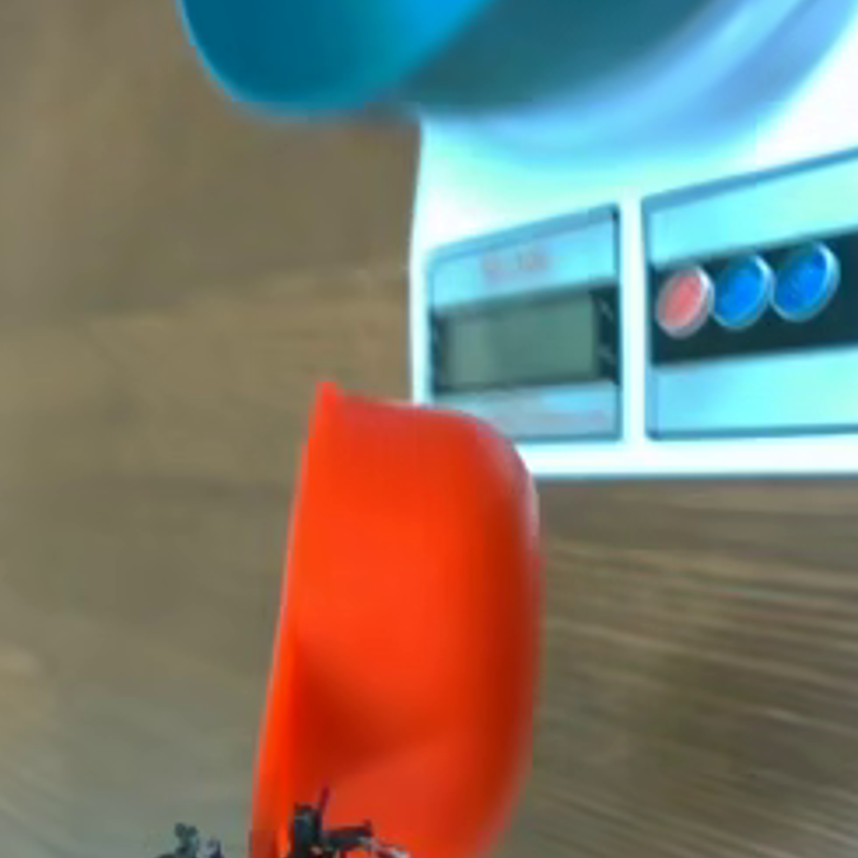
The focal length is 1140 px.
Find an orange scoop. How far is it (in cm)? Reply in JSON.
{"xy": [397, 723], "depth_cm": 12.0}
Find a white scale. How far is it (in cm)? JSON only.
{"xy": [716, 260], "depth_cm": 24.7}
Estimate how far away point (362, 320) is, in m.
0.374
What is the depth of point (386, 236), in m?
0.369
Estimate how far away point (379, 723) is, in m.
0.120
